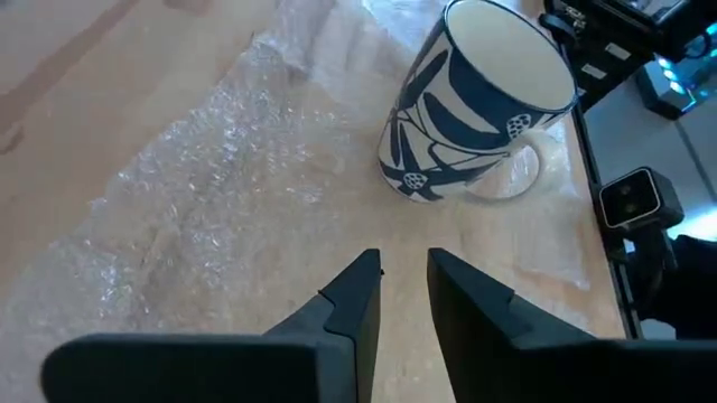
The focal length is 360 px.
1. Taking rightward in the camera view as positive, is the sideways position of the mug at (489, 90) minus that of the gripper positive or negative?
Positive
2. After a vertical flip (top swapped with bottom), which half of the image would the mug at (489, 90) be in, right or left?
Right
